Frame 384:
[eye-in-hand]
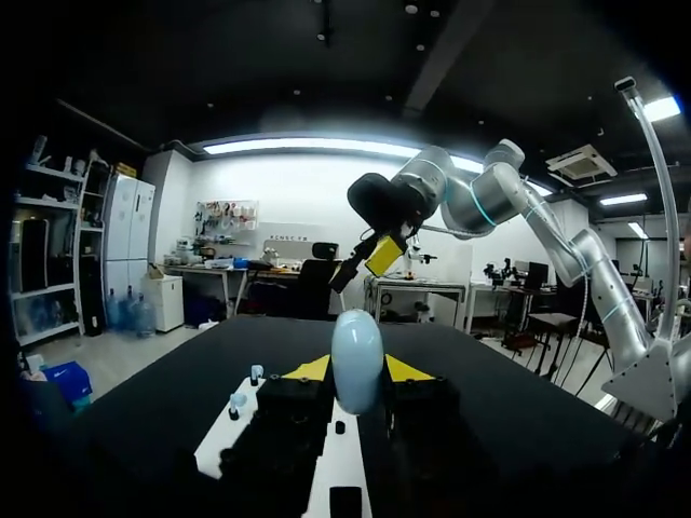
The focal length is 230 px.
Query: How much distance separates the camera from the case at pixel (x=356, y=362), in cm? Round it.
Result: 9
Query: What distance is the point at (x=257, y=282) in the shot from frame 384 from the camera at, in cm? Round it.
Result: 254
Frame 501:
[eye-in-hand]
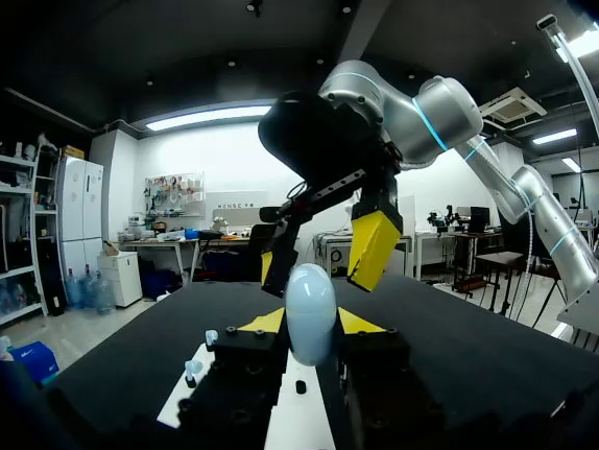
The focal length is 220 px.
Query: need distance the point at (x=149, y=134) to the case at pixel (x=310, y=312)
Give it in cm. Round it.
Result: 426
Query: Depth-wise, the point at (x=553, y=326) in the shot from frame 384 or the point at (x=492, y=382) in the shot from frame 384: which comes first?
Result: point at (x=492, y=382) in the shot from frame 384
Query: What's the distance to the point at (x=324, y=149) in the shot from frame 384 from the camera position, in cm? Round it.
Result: 301
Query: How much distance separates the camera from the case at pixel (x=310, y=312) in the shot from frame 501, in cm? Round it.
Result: 9
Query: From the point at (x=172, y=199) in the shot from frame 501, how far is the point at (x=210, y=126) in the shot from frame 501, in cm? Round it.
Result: 129
